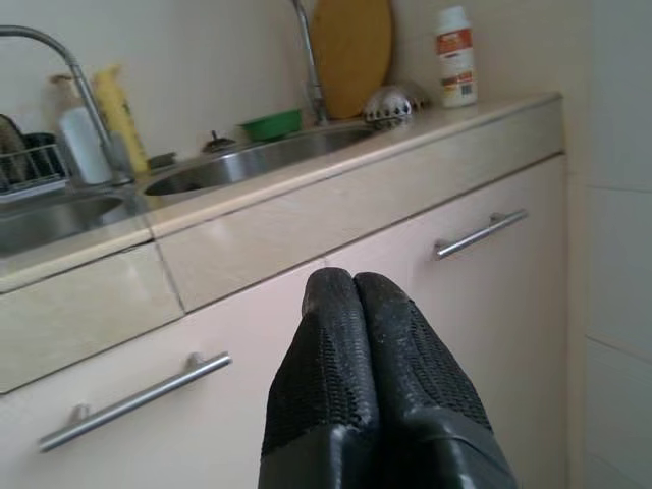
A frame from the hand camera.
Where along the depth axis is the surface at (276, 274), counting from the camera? 0.398 meters.
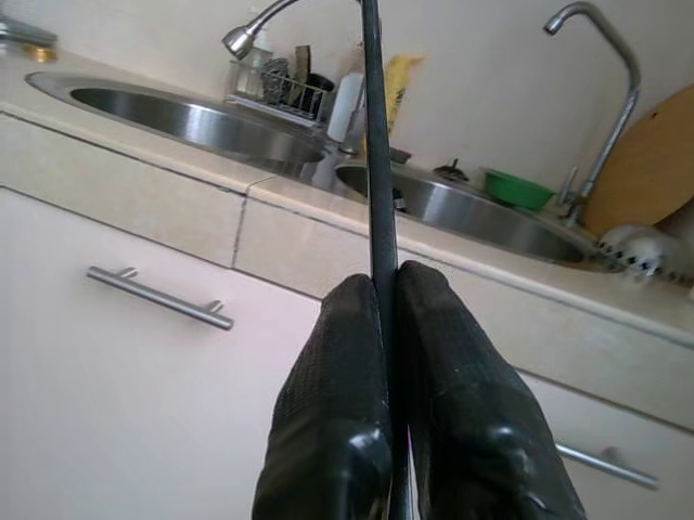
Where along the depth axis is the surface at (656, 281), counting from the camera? 0.528 meters.
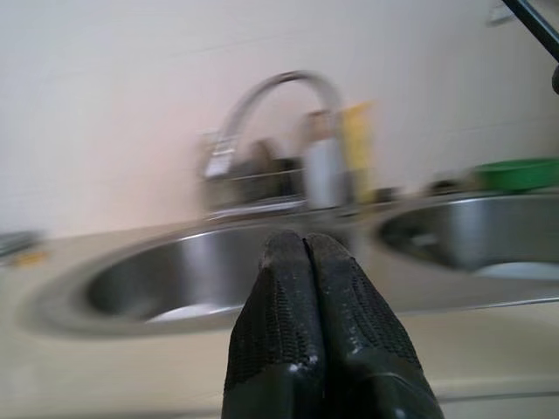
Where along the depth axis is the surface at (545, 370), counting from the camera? 0.180 meters.
